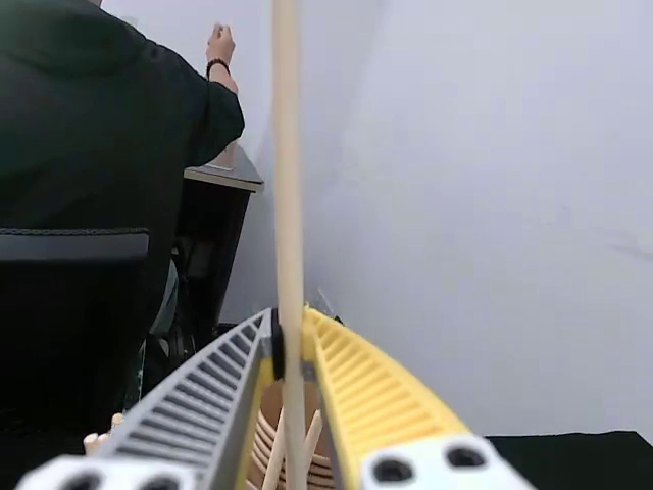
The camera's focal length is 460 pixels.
<question>Find the depth of the surface at (517,88).</question>
<answer>39.7 inches.</answer>
<question>Tell me which of the surface at (342,34) and the surface at (478,343) sits nearer to the lens.</question>
<answer>The surface at (478,343).</answer>
<question>Find the distance between the surface at (429,75) and the camera.</question>
<answer>48.3 inches.</answer>
<question>Camera-to-surface at (213,376) range?</question>
<answer>4.0 inches.</answer>
<question>Which is nearer in depth, the surface at (530,185) or the surface at (408,347)?</question>
<answer>The surface at (530,185).</answer>
